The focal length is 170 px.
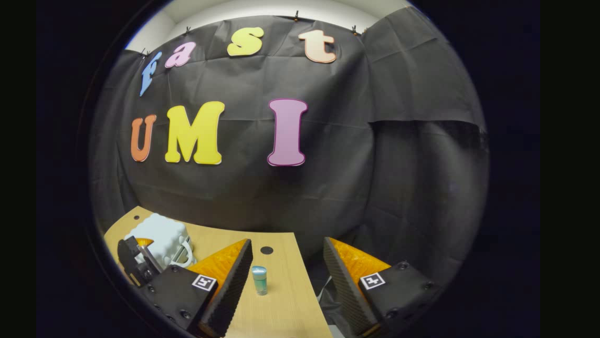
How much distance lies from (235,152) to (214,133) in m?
0.140

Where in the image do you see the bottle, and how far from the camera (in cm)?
(259, 280), 32.3 cm

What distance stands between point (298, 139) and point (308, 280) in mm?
627

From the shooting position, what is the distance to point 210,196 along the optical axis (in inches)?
25.99

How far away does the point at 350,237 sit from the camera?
825 mm

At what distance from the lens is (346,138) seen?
28.90 inches

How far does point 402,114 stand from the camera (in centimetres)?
55.1

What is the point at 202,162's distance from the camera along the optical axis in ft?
2.082

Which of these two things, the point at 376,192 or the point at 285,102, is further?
the point at 376,192

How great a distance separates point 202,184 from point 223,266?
0.683 meters

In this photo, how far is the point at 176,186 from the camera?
0.634 metres

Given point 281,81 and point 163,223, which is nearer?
point 163,223

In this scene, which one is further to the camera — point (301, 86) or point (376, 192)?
point (376, 192)

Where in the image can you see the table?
(277,311)

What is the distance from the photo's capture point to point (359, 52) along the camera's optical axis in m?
0.662

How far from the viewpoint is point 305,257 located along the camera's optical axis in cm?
80.4

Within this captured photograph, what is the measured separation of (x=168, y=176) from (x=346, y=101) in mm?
992

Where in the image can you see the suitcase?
[160,237]

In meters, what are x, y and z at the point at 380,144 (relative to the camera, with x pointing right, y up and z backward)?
(0.401, 0.136, -0.727)

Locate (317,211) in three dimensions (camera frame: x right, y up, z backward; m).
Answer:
(0.085, -0.234, -0.762)
